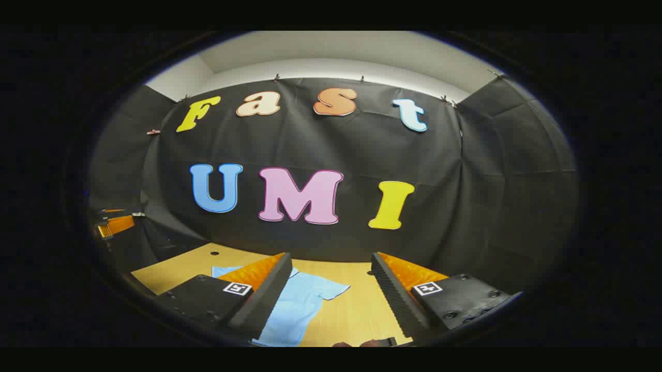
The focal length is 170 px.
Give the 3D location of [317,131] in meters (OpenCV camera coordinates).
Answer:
(-0.072, -0.328, 0.764)

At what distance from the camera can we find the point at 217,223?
28.90 inches

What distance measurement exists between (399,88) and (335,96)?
0.408 metres

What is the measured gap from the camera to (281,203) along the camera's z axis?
31.15 inches

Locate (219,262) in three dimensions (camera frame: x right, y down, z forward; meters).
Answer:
(-0.628, 0.455, 0.680)

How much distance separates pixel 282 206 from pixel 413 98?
1.027 meters

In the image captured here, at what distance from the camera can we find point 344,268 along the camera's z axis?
0.882 meters

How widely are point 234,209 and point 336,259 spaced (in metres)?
0.638

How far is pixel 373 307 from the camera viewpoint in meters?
0.508

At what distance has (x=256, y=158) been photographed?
0.764m

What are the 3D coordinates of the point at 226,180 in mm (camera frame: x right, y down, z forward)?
(-530, -58, 713)

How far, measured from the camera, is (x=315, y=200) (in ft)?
2.593

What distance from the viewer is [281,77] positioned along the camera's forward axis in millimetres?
806

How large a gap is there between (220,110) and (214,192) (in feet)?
1.742

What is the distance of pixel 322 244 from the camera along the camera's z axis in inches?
32.90

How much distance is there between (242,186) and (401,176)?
0.810 metres

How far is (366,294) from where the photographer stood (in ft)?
2.008

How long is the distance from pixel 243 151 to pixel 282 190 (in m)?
0.314
